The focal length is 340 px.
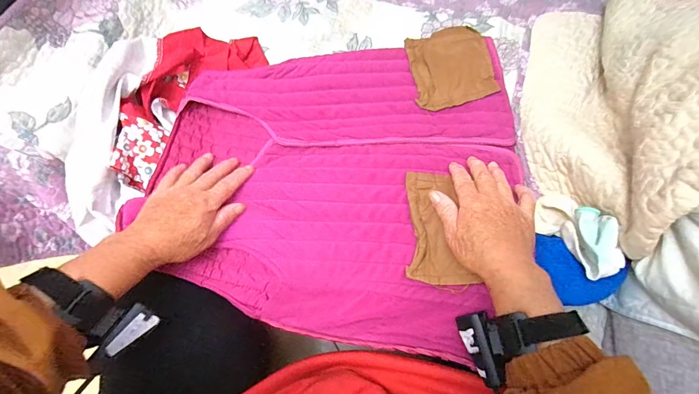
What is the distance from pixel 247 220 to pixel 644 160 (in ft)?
1.416

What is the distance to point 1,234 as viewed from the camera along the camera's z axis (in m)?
0.457

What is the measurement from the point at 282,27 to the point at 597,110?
516mm

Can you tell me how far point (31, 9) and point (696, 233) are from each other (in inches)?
31.81

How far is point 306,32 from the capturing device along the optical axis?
593 mm

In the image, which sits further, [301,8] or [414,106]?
[301,8]

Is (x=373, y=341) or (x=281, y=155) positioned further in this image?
(x=281, y=155)

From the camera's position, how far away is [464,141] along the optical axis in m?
0.463

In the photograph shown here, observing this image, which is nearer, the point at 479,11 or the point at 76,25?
the point at 76,25

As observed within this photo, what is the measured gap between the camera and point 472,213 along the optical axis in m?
0.370

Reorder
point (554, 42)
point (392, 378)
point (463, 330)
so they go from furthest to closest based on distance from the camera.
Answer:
1. point (554, 42)
2. point (392, 378)
3. point (463, 330)

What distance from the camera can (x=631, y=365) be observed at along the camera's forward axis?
0.837ft

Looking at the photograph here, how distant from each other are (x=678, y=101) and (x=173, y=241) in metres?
0.522

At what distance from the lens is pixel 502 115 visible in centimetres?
48.0

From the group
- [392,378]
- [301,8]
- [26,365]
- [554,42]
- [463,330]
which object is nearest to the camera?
[26,365]

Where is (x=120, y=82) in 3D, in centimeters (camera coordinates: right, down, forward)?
(-31.8, -15.8, 46.7)

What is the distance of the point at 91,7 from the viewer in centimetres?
51.8

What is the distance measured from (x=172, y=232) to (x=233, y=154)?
0.159 m

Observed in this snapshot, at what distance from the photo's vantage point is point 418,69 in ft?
1.650

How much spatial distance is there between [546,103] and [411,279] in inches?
12.61

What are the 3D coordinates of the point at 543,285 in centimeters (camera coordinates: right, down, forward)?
(18.3, 8.3, 31.8)

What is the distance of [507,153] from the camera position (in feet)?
1.494

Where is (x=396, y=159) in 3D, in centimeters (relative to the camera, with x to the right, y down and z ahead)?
(6.3, -5.1, 45.2)
